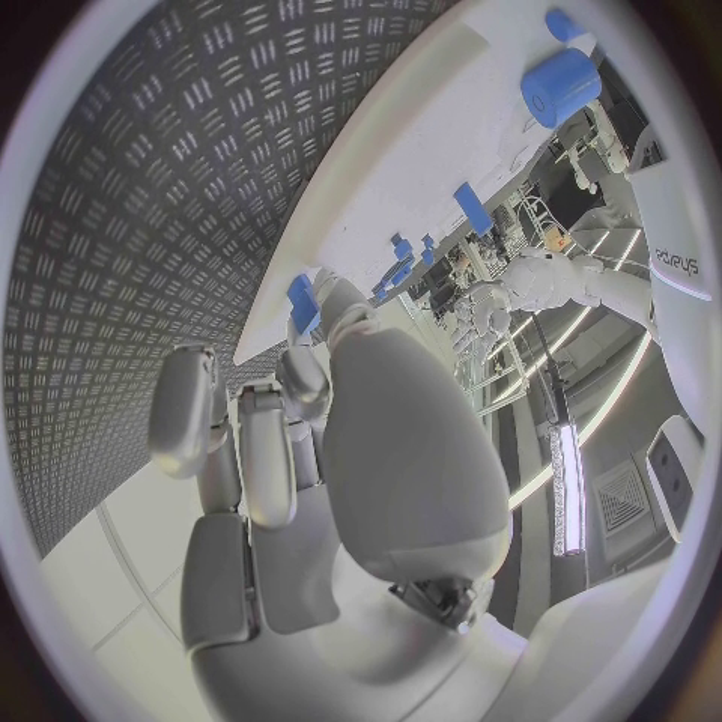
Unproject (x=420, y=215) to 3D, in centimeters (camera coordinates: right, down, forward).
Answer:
(5.3, -9.4, 14.3)

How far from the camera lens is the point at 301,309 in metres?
0.124

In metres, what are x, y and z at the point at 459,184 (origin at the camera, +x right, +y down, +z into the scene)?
(0.083, -0.112, 0.125)

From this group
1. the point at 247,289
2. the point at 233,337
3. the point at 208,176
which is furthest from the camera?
the point at 233,337

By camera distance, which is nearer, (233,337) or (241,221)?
(241,221)

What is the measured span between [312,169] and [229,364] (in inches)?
6.10

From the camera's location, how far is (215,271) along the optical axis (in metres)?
0.078

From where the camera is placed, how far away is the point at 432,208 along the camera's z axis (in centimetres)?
14.2

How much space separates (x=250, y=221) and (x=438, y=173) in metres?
0.105

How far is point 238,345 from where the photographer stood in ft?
0.490

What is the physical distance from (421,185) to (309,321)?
0.094 meters

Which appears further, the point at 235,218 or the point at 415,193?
the point at 415,193

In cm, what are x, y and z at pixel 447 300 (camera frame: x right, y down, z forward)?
(102.9, -54.6, 206.9)

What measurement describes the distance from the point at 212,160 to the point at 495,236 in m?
1.023

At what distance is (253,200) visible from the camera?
0.064m

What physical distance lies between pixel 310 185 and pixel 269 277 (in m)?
0.049

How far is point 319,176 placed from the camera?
0.071 metres

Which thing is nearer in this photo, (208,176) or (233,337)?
(208,176)

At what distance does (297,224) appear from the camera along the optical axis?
8.5cm

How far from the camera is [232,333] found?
133 millimetres

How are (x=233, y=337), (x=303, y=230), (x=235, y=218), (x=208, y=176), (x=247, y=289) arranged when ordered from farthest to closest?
(x=233, y=337) → (x=247, y=289) → (x=303, y=230) → (x=235, y=218) → (x=208, y=176)

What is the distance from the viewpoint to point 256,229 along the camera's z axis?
0.077m

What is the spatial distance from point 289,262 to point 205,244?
4.8cm
